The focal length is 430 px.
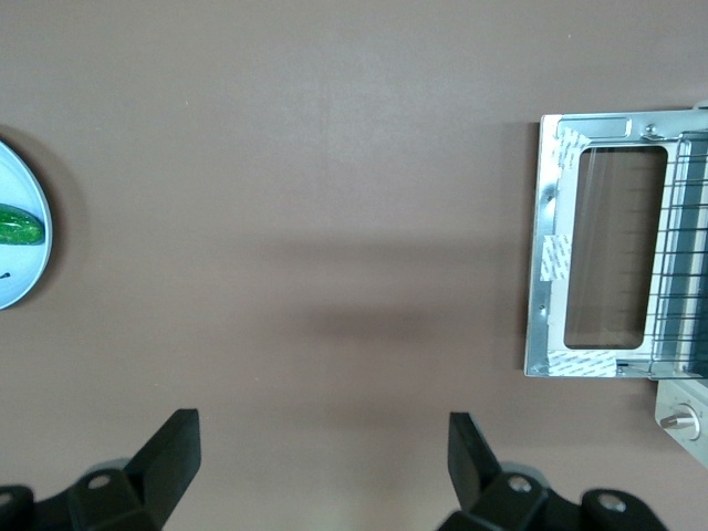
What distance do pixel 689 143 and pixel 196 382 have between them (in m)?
0.614

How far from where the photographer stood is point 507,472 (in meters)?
0.101

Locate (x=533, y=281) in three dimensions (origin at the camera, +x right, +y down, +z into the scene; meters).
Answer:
(0.192, 0.017, 0.468)

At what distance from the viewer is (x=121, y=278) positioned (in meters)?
0.512

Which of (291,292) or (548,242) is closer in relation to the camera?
(548,242)

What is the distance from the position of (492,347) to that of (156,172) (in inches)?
17.60

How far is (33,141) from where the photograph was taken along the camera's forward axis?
0.482m

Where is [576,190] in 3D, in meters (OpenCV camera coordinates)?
(0.247, -0.086, 0.480)

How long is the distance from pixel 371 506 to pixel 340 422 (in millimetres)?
131

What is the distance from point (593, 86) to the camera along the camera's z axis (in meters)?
0.455

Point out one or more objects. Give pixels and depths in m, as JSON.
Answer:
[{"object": "oven door", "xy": [550, 259], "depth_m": 0.462}, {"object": "oven knob", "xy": [679, 418], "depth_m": 0.443}]

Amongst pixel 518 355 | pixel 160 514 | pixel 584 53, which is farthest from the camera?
pixel 518 355

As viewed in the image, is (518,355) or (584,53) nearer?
(584,53)

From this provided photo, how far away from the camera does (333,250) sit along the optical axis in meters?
0.498

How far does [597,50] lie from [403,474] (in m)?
0.548

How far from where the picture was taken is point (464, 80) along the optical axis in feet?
1.495

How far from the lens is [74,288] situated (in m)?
0.517

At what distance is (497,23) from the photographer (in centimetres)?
44.3
